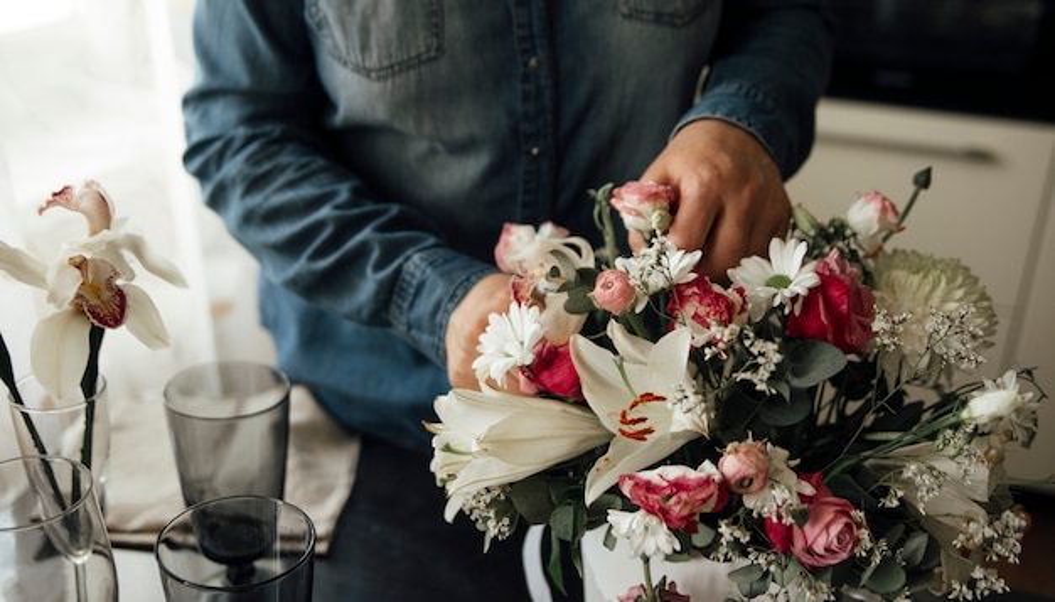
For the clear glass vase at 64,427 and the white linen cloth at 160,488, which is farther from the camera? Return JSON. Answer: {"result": "white linen cloth"}
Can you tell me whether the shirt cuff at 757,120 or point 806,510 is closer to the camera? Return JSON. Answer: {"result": "point 806,510"}
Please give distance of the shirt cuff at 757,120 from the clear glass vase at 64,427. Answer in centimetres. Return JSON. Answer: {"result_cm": 52.3}
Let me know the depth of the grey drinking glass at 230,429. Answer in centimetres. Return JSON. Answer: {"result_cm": 108.7}
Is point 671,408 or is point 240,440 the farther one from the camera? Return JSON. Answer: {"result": "point 240,440"}
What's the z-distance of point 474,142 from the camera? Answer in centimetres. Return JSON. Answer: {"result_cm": 130.1}
